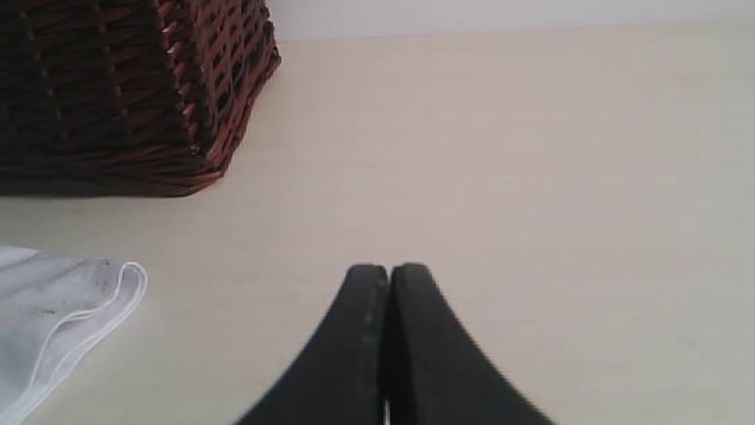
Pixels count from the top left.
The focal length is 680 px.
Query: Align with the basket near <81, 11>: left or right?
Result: Confirmed: left.
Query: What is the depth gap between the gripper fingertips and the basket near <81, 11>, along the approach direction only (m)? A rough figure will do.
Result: That'd be 0.32 m.
